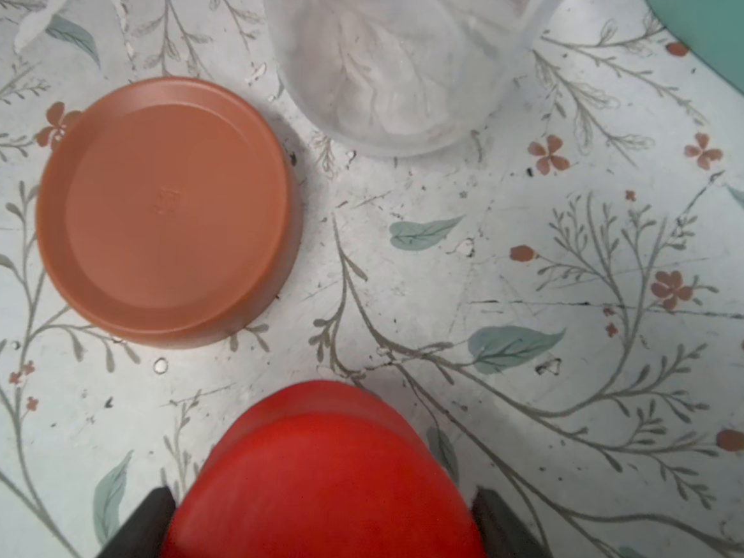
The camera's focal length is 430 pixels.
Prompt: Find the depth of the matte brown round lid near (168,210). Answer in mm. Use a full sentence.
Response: From the lens, the matte brown round lid near (168,210) is about 135 mm away.

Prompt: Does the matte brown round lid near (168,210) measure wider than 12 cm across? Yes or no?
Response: No

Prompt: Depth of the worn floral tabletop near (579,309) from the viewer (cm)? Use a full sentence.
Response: Relative to the camera, the worn floral tabletop near (579,309) sits at a depth of 14.5 cm.

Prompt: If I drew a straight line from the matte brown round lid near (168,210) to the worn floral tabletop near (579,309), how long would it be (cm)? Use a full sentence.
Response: In the real scene, the matte brown round lid near (168,210) and the worn floral tabletop near (579,309) are separated by 13.9 cm, point to point.

